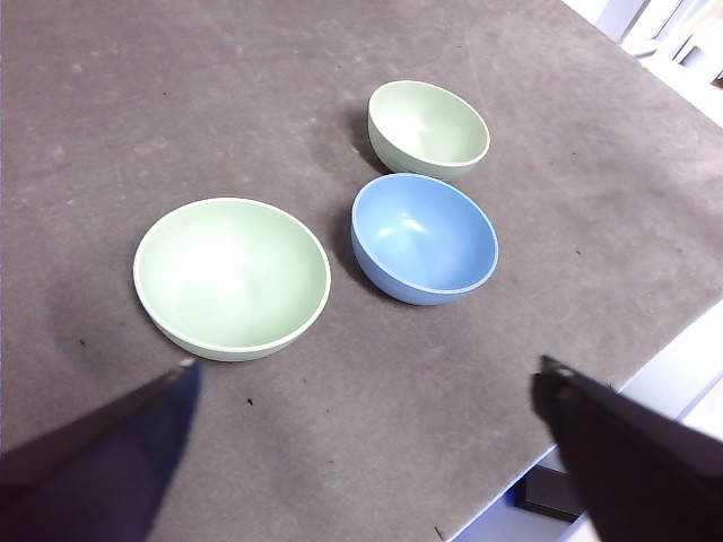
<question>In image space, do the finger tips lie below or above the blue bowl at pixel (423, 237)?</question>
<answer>below</answer>
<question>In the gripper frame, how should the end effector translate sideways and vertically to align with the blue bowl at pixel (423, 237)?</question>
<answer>right: 5.3 cm and down: 7.5 cm</answer>
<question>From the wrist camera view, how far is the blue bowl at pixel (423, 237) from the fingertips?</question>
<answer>38.6 cm</answer>
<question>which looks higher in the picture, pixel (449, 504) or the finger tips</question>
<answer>the finger tips</answer>
